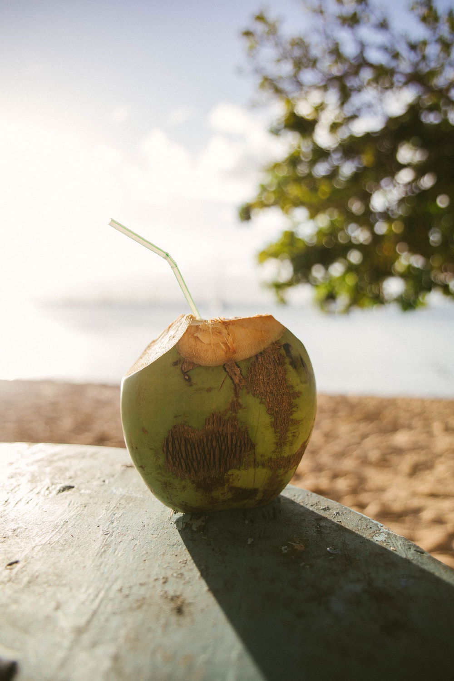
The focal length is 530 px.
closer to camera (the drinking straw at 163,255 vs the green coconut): the green coconut
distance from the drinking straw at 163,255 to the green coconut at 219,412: 15.6 cm
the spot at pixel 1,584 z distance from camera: 34.5 cm
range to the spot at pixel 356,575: 35.5 cm
